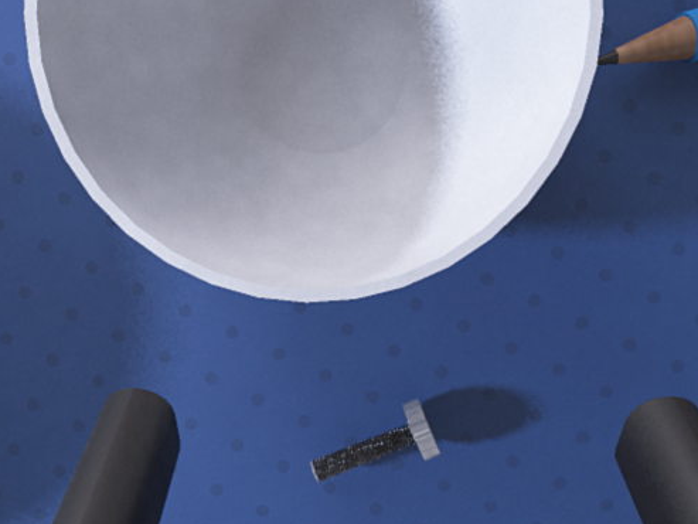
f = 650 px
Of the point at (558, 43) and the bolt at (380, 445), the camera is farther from the bolt at (380, 445).
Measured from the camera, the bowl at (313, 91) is 21 centimeters away.
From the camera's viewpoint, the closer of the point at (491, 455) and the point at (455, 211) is the point at (455, 211).
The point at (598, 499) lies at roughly 22 centimeters from the camera.
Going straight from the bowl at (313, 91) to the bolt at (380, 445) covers 12 centimeters.
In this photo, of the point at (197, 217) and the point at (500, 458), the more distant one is the point at (500, 458).
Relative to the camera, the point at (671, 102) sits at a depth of 22 centimeters.
